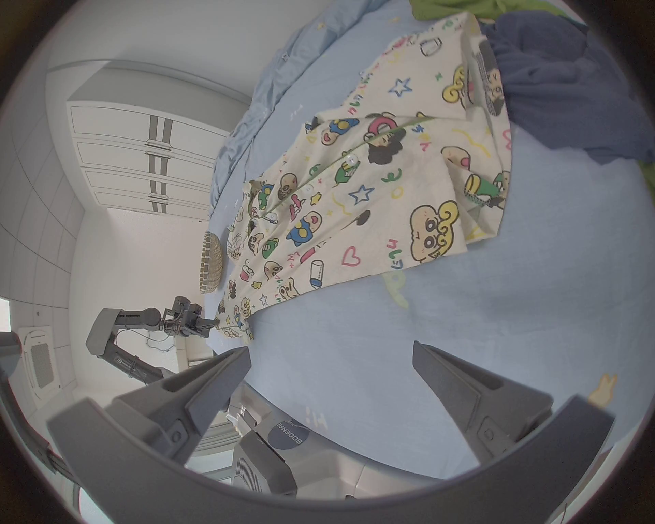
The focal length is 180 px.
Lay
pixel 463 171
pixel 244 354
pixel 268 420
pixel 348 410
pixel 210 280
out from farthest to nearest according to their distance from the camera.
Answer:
1. pixel 210 280
2. pixel 268 420
3. pixel 348 410
4. pixel 463 171
5. pixel 244 354

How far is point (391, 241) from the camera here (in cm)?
15.6

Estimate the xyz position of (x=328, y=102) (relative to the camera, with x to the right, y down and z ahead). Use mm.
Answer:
(2, -309, 270)

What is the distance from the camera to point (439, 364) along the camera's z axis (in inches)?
2.46

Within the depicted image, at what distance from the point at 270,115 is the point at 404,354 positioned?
77.1 centimetres

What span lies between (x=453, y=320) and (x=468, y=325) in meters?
0.01

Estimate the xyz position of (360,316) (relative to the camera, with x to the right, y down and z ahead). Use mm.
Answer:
(36, 57, 184)

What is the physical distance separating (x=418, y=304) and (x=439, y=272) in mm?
33

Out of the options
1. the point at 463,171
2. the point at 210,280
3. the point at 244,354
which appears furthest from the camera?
the point at 210,280

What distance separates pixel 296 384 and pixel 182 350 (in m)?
3.45

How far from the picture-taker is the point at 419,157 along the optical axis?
0.447 feet

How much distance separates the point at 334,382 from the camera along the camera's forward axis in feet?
0.65

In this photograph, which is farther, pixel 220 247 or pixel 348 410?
pixel 220 247

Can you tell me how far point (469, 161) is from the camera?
11.0 cm

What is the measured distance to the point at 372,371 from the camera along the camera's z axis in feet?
0.54

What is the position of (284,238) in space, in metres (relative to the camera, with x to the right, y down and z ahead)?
(-0.070, -0.040, 0.281)

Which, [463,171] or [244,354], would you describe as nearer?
[244,354]

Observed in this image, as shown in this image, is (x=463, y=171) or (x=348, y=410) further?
(x=348, y=410)

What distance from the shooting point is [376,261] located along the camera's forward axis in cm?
16.8

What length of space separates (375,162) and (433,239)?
106mm

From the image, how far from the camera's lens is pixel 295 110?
0.36 m

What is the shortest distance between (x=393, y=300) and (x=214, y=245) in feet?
2.19

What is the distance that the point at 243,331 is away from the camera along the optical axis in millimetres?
381
